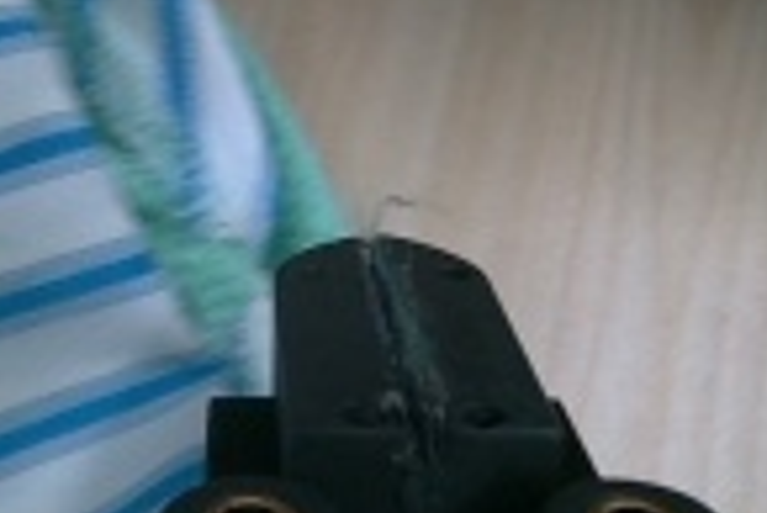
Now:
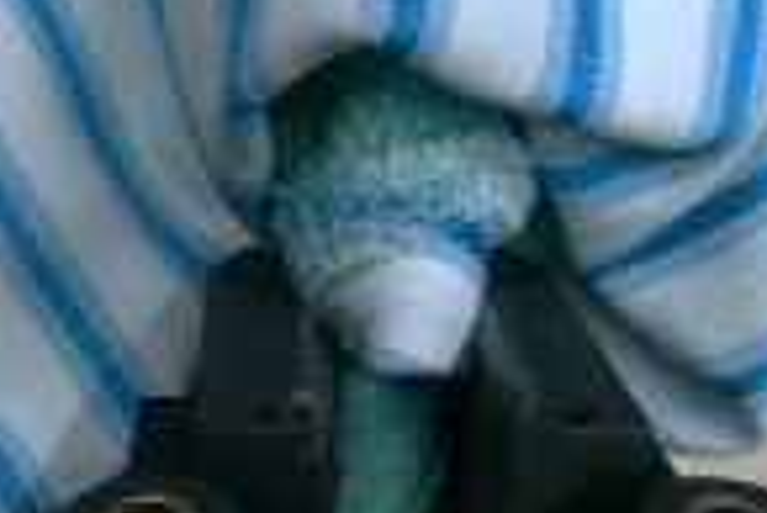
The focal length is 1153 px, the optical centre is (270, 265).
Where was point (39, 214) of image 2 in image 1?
out of view
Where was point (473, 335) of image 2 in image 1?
moved
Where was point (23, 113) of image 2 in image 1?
out of view
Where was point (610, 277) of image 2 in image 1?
out of view
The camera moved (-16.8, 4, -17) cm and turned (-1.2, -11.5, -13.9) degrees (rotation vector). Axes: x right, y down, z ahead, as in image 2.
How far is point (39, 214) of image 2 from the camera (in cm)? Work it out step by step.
In image 1: out of view, so can't triangulate
Depth by eye: about 10.2 cm
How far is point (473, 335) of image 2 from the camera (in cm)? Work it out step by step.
In image 1: it moved, so can't triangulate
Depth by eye: about 9.2 cm
